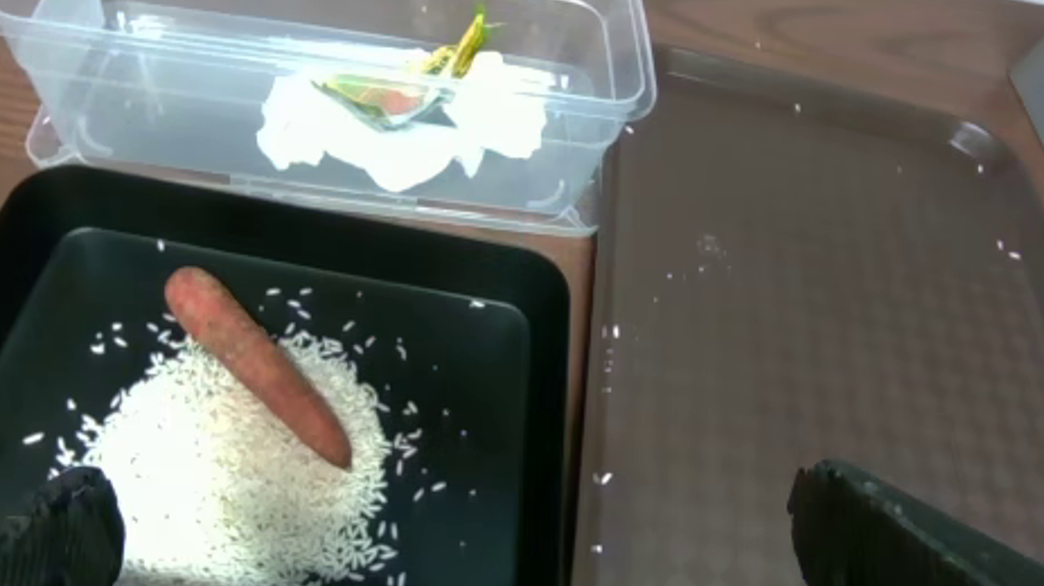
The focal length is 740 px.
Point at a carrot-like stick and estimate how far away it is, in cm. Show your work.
Position in the image: (213, 318)
Opposite edges: (172, 276), (351, 454)
Span in the image = sqrt((351 - 172)^2 + (454 - 276)^2) = 252 px
Actual span: about 11.9 cm
Distance = focal length * actual span / span in the image = 740 * 11.9 / 252 = 34.9 cm
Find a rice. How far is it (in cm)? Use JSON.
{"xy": [233, 496], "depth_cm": 31.7}
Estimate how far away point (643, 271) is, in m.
0.420
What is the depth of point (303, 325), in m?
0.369
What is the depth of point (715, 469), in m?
0.360
